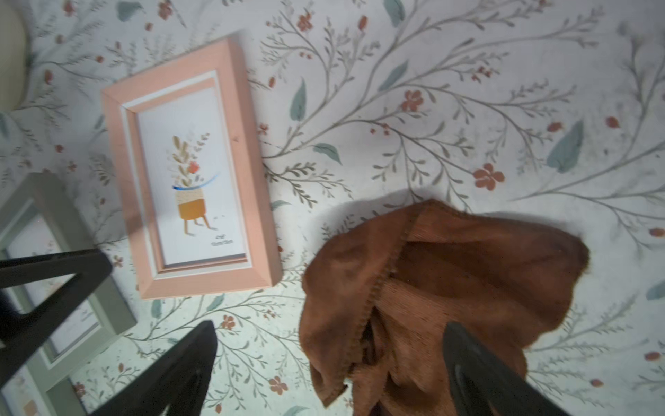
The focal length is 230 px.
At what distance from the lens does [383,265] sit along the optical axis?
0.16 metres

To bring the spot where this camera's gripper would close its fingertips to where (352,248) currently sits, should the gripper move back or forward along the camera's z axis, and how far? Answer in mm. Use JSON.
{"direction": "forward", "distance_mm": 76}

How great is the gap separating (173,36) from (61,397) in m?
0.42

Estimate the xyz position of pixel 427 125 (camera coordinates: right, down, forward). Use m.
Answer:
(0.074, -0.055, 0.176)

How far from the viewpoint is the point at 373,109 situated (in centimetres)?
18.4

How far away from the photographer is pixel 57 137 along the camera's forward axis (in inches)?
10.67

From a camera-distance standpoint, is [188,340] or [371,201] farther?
[371,201]

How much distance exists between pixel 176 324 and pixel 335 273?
20.2 centimetres

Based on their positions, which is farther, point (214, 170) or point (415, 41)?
point (214, 170)

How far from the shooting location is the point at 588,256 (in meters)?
0.15

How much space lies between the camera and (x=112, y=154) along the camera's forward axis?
0.26 m

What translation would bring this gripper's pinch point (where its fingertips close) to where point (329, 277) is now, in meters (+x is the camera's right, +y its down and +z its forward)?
(0.000, 0.000, 0.076)

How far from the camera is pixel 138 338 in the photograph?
0.871 ft

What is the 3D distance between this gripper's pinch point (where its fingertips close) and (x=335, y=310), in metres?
0.08

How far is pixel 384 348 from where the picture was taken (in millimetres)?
157

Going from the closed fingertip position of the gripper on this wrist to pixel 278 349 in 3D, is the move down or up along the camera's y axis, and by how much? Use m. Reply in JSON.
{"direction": "down", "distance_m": 0.079}

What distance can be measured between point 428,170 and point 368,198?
5.0 centimetres

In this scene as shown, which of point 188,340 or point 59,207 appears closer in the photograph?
point 188,340

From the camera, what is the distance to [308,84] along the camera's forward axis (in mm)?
195

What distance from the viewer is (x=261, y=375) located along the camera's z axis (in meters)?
0.23

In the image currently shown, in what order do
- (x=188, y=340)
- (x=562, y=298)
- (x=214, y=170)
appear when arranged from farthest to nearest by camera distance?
(x=214, y=170) > (x=562, y=298) > (x=188, y=340)

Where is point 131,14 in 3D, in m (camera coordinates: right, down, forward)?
(-0.198, -0.177, 0.232)

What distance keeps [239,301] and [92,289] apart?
0.11 meters

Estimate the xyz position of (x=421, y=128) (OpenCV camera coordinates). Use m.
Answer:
(0.070, -0.053, 0.177)

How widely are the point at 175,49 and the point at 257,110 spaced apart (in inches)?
4.14

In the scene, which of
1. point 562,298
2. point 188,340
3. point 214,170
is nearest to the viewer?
point 188,340

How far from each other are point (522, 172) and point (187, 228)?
0.946 feet
